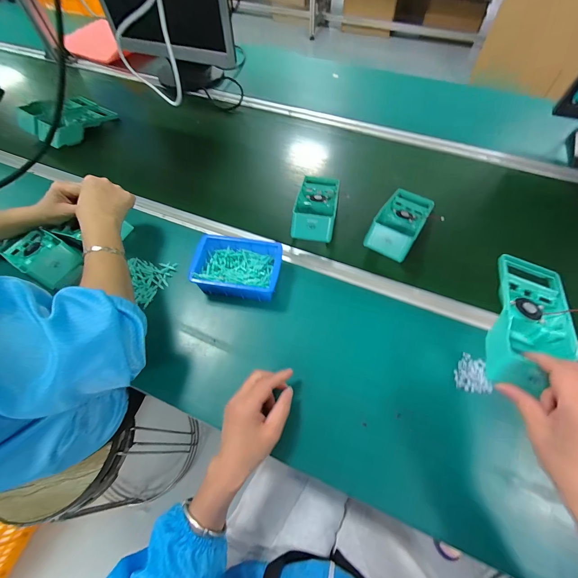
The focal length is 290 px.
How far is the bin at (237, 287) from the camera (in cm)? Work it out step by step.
Edge pixels: (191, 262), (279, 273)
Actual size ≈ 15.8 cm
Size in pixels = √((279 − 191)² + (273 − 262)²) = 89 px
Distance = focal length × actual size / size in pixels = 290 × 15.8 / 89 = 51.5 cm
